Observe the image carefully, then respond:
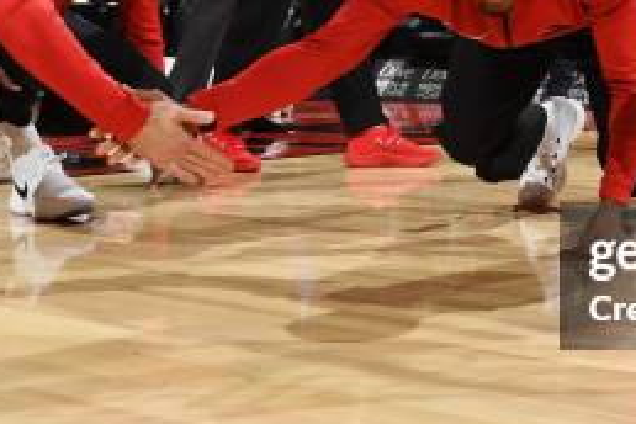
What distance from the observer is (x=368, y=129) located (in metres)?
5.24

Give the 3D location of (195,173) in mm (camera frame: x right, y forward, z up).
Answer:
(-206, 2513, 66)

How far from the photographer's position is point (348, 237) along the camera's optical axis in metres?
3.76

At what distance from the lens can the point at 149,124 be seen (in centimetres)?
257

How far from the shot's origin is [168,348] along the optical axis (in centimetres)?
262

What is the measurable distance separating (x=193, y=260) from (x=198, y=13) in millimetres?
2199

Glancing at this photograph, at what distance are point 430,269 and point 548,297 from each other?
14.7 inches

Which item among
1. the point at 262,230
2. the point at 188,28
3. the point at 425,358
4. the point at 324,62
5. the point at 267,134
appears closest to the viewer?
the point at 425,358

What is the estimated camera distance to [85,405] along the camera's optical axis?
2.24 m

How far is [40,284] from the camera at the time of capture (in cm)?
321

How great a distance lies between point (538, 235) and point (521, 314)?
0.95 metres

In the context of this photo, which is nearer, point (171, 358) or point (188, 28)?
point (171, 358)

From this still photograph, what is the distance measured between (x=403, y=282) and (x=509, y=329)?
0.48m

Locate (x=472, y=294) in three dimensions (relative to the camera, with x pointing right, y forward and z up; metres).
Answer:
(0.32, 3.10, -0.17)

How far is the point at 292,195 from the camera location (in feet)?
14.9

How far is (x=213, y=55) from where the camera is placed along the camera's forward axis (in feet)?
17.7

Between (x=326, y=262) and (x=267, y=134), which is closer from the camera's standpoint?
(x=326, y=262)

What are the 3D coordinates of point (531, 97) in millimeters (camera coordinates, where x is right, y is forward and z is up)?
(574, 3918, 307)

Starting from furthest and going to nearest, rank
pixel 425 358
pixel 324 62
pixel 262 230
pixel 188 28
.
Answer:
pixel 188 28
pixel 262 230
pixel 324 62
pixel 425 358

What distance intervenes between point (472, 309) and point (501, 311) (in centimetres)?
6

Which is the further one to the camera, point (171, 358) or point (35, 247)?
point (35, 247)

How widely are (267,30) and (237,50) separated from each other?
0.39 feet

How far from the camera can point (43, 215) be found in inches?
160
